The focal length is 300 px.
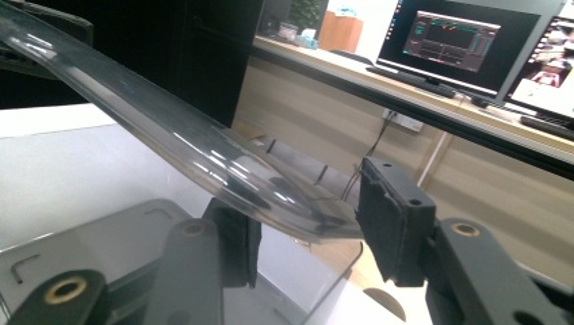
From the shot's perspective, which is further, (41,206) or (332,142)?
(332,142)

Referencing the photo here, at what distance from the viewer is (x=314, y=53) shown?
1566mm

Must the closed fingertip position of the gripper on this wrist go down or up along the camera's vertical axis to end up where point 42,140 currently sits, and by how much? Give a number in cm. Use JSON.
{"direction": "up", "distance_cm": 2.3}

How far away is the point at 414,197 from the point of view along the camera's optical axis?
2.93 inches

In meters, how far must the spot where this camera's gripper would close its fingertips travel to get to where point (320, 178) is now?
1.823

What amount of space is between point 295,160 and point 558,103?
1.375 meters

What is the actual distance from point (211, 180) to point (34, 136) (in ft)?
0.729

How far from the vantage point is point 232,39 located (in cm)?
124.9

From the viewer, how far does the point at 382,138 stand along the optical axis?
1334 mm

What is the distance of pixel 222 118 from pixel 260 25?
76.3 cm

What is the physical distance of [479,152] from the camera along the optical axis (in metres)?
1.160

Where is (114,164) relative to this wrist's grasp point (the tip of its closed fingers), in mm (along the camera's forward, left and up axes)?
(165, 172, 4)

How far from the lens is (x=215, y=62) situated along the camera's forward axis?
1335 millimetres

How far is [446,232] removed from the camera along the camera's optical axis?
6.5 centimetres

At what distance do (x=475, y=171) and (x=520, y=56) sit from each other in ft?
1.810

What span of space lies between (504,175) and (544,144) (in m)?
0.186

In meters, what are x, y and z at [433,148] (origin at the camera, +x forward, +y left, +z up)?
(1.245, -0.627, 0.058)

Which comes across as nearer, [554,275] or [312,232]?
[312,232]

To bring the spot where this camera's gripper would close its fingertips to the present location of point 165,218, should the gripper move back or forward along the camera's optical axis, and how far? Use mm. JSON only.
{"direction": "forward", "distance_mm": 199}

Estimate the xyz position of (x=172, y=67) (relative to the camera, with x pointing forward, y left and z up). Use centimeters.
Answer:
(145.5, 56.5, 47.1)

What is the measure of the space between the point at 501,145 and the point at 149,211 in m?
0.898

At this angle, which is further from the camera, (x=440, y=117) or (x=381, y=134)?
(x=381, y=134)

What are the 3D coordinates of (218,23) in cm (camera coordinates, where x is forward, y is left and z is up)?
(127.4, 29.5, 60.1)

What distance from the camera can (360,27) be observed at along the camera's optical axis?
3.721 m

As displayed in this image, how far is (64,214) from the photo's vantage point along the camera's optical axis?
262mm

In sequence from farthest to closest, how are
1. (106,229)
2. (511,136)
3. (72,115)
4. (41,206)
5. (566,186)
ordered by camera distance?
(566,186) → (511,136) → (72,115) → (106,229) → (41,206)

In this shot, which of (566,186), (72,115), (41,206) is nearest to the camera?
(41,206)
